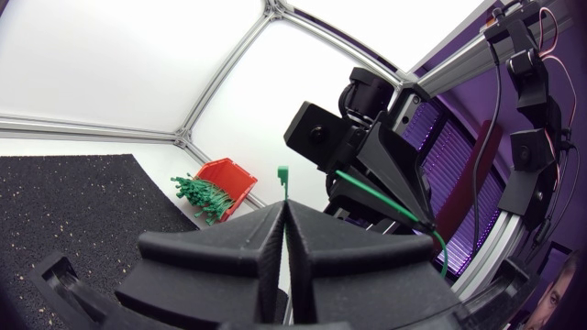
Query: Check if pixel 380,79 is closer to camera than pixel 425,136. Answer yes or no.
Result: yes
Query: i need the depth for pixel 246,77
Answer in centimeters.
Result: 85.6
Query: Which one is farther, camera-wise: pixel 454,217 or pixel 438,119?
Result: pixel 438,119
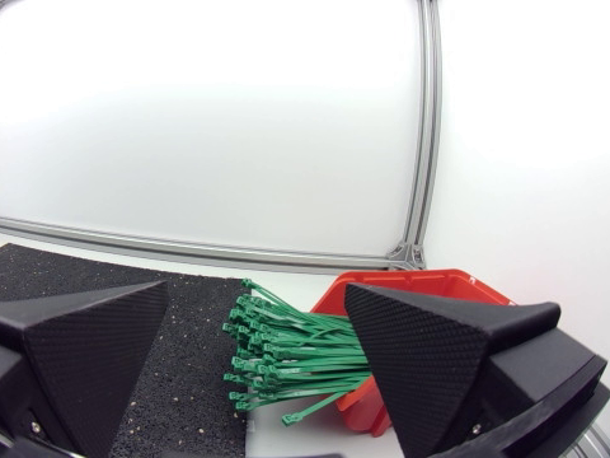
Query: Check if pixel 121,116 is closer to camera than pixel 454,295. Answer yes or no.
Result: no
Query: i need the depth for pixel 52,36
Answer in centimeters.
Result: 39.9
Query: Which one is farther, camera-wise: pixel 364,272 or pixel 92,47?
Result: pixel 92,47
